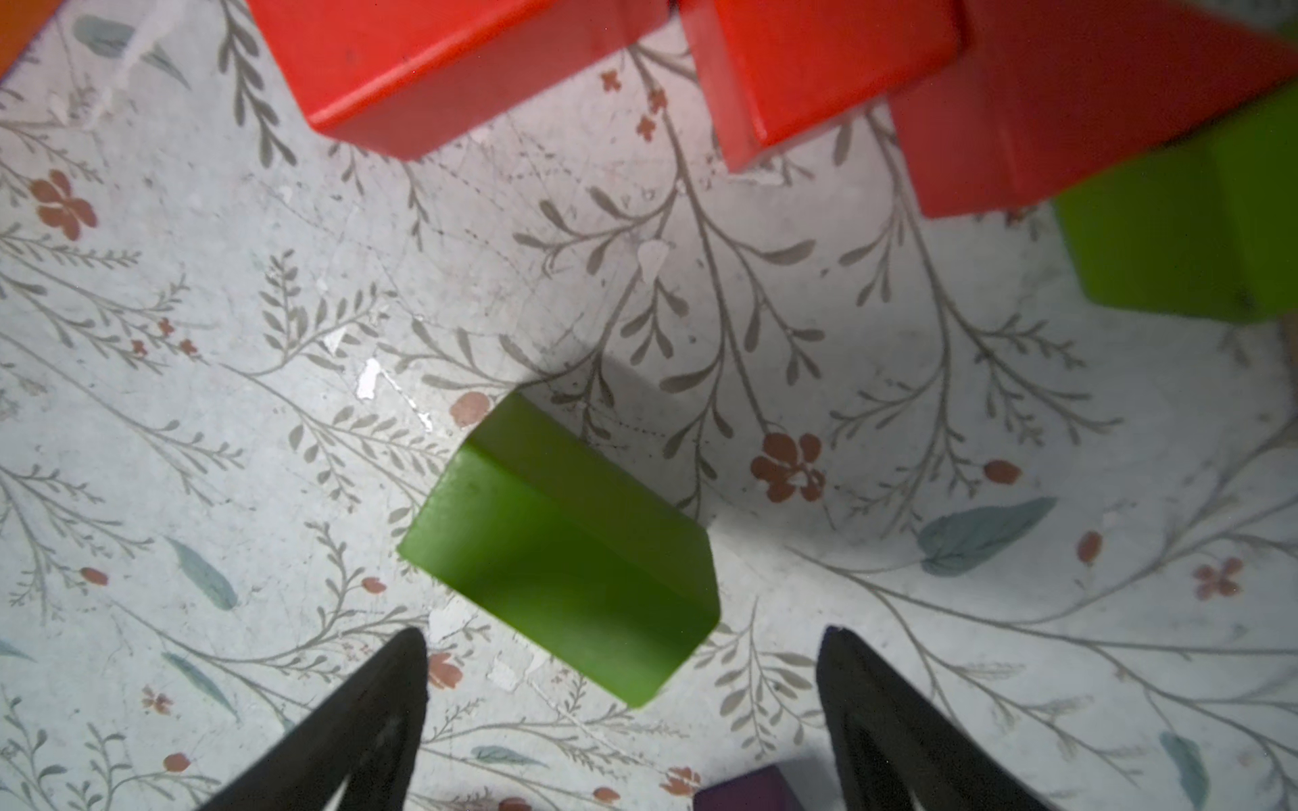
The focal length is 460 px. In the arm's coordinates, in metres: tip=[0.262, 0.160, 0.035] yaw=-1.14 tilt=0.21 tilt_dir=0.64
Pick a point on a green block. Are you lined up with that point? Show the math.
Green block: pixel (561, 555)
Where the gripper would land: (632, 657)
Gap right in the picture ≈ -0.013 m
Gap up in the picture ≈ 0.024 m
Picture right, in the arm's axes = (cos(yaw), sin(yaw)) = (cos(-1.14), sin(-1.14)) = (0.418, -0.909)
Picture up, in the arm's axes = (-sin(yaw), cos(yaw)) = (0.909, 0.418)
Move = gap right × picture right + gap up × picture up = -0.013 × (0.418, -0.909) + 0.024 × (0.909, 0.418) = (0.016, 0.022) m
New position = tip + move = (0.262, 0.160) + (0.016, 0.022) = (0.278, 0.182) m
Distance to move = √(0.016² + 0.022²) = 0.027 m
Lined up (within 0.02 m)? 0.027 ≥ 0.02, so no
